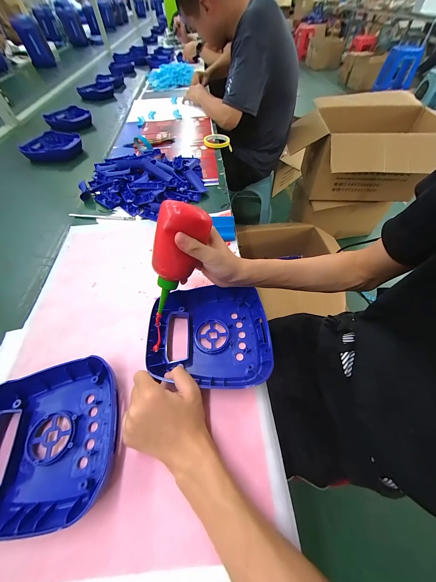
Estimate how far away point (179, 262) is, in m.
0.259
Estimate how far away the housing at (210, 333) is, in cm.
33.3
